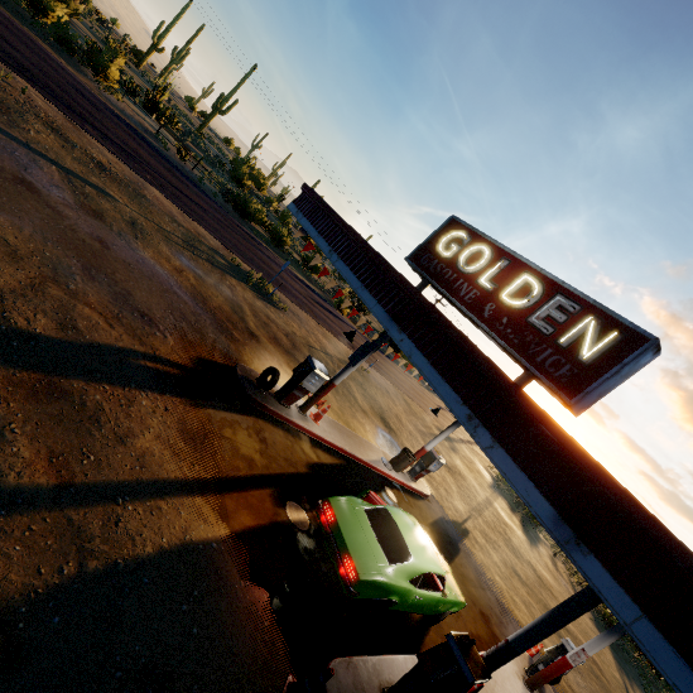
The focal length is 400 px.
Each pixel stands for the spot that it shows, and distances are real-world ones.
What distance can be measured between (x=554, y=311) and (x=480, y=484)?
84.8 ft

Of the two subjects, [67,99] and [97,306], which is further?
[67,99]

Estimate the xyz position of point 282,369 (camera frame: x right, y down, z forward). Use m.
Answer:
(-2.25, 0.80, 14.01)

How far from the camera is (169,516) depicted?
18.7 feet

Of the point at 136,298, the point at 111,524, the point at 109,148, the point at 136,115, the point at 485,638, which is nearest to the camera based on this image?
the point at 111,524

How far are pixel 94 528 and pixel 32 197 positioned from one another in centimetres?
805

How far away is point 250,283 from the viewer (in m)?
17.7

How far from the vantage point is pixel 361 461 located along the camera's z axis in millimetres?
13758

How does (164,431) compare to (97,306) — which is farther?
(97,306)

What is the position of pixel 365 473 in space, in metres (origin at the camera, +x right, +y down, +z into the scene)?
(0.62, 4.27, 13.47)

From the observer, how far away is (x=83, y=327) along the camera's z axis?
23.4 ft

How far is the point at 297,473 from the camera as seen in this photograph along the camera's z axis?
381 inches

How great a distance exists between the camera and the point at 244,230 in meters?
26.8

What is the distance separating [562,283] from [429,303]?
2935mm

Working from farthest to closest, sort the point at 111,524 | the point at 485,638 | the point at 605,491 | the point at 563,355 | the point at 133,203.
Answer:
the point at 133,203 > the point at 485,638 > the point at 563,355 > the point at 111,524 > the point at 605,491

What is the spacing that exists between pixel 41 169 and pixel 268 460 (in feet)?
30.9

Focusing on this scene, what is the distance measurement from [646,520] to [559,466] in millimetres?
812

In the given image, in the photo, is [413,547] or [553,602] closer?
[413,547]

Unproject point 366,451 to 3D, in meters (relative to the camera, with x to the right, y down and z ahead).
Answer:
(0.72, 3.81, 14.64)

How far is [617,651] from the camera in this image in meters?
26.5

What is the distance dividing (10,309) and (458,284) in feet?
26.6

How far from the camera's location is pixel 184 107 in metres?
64.4

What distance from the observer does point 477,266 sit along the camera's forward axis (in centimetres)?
875
